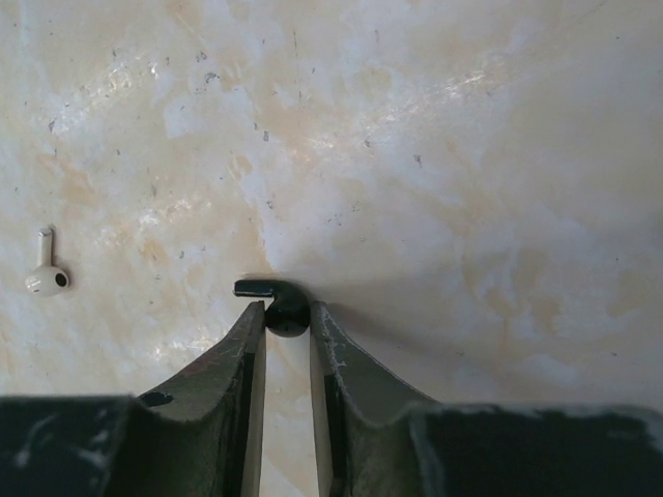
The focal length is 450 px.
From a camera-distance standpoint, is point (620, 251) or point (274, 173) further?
point (274, 173)

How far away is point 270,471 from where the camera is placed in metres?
0.181

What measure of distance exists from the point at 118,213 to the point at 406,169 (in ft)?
0.399

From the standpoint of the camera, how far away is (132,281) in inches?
7.38

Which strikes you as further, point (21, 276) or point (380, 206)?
point (21, 276)

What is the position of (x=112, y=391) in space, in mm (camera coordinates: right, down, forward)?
(-109, 71, 214)

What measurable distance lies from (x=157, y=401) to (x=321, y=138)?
0.091 meters

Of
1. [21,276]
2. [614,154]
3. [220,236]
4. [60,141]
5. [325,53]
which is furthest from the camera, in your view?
[21,276]

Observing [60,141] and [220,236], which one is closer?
[220,236]

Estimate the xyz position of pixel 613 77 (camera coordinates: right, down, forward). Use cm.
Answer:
(6.3, -3.8, 10.4)

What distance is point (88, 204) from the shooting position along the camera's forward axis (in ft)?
0.612

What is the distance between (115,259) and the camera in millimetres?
188

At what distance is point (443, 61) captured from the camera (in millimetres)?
117

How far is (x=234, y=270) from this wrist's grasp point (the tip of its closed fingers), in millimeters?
29

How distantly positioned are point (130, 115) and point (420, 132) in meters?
0.110

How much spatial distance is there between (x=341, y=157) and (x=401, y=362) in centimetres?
6.7

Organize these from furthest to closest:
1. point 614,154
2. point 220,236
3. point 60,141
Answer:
point 60,141
point 220,236
point 614,154

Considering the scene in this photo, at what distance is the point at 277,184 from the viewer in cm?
14.6

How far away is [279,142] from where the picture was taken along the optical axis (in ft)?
0.466

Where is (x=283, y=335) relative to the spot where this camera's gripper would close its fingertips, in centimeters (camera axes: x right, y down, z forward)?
(-0.3, 0.9, 0.5)

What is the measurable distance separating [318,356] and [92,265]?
142mm

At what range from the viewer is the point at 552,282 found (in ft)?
0.394

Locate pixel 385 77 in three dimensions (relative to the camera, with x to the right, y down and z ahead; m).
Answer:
(0.015, -0.047, 0.124)

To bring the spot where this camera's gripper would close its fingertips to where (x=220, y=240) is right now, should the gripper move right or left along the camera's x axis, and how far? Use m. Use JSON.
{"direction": "left", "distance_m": 0.027}

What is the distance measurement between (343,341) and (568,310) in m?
0.060

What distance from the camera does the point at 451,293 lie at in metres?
0.132

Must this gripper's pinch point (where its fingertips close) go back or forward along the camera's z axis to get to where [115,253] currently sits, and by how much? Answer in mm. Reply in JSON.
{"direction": "forward", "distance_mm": 39}
